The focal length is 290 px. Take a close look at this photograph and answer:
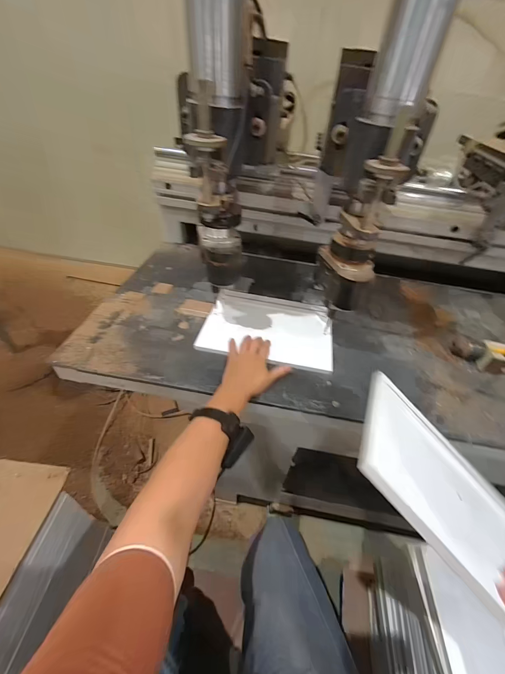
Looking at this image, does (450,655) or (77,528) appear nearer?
(450,655)

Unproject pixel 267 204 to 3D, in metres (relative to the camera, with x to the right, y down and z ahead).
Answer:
(0.041, -0.355, 0.754)

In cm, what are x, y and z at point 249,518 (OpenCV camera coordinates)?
(-0.7, 66.2, 106.6)

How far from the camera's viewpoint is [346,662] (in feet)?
1.452

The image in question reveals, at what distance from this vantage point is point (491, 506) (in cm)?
38.2

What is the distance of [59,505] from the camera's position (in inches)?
23.67

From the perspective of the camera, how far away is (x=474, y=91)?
3.102ft

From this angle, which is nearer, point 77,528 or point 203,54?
point 203,54

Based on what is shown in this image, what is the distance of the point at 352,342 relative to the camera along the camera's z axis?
2.150 ft

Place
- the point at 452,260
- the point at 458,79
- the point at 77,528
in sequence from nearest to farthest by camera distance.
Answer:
the point at 77,528, the point at 452,260, the point at 458,79

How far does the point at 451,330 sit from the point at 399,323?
131 mm

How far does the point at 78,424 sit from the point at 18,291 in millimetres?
761

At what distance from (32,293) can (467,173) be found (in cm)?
191.7

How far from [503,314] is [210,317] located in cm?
80.3

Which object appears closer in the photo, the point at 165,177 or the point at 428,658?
the point at 428,658

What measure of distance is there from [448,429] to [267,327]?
1.329 ft

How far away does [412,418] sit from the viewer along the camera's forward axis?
404mm

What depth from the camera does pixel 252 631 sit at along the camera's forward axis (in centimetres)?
49.5

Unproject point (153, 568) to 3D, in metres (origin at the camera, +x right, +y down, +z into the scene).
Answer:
(-0.086, 0.201, 0.258)

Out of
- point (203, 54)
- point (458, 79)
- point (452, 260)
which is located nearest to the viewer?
point (203, 54)

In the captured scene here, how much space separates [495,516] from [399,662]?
0.396 metres

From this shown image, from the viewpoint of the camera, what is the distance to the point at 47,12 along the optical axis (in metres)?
0.864

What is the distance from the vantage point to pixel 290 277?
0.812 metres
